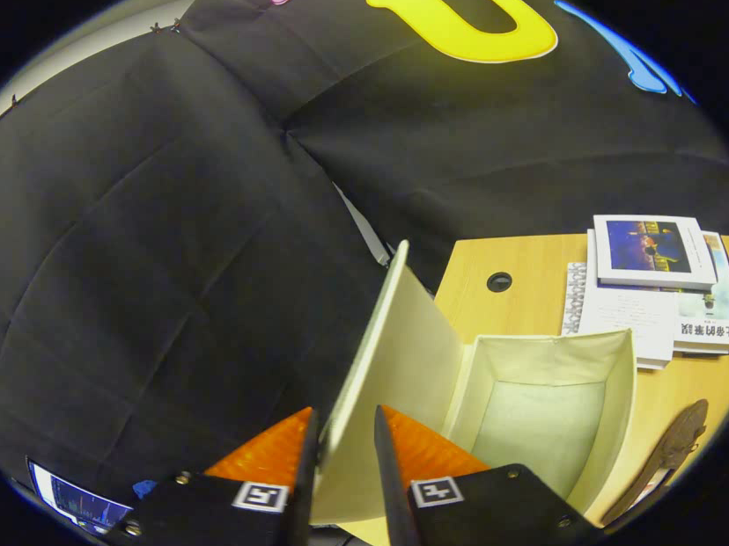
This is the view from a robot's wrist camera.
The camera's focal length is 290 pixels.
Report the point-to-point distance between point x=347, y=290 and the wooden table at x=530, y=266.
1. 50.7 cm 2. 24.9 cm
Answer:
1. 50.7 cm
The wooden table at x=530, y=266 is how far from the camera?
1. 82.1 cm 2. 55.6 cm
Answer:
2. 55.6 cm
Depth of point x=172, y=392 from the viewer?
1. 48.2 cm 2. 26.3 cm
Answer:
1. 48.2 cm
